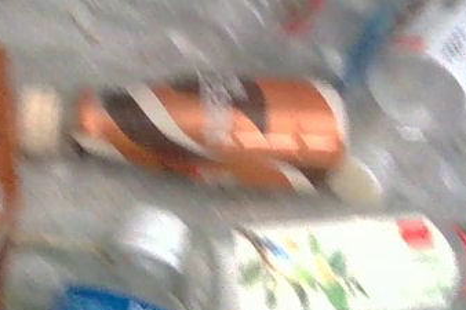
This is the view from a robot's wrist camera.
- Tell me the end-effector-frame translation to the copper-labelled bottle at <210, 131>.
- Right: 4 mm, down: 60 mm, forward: 158 mm
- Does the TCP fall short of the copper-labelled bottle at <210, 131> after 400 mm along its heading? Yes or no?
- No
